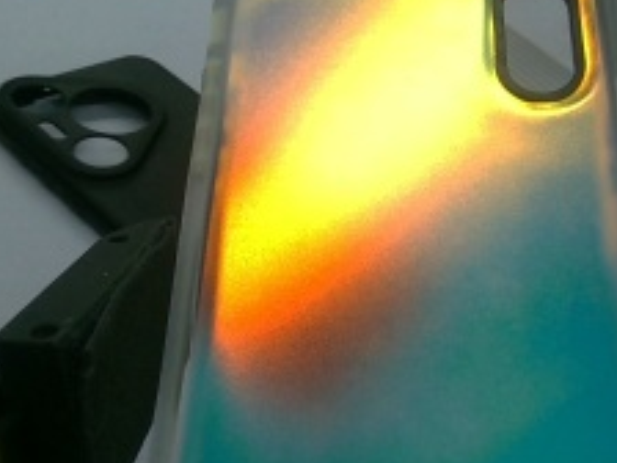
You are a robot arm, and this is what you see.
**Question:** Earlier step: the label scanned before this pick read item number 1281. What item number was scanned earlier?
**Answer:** Item number 1281

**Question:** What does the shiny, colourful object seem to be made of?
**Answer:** It seems to be made of translucent plastic with a frosted, iridescent finish.

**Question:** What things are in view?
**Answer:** A colourful iridescent phone case, a black phone case with camera holes, and a dark gripper-like part are in view on a pale grey surface.

**Question:** How far from the black case at (95, 136) is the colourful phone case at (425, 287)? A rough figure will do. Spell it out.
**Answer:** seventeen centimetres

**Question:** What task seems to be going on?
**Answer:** Handling phone cases

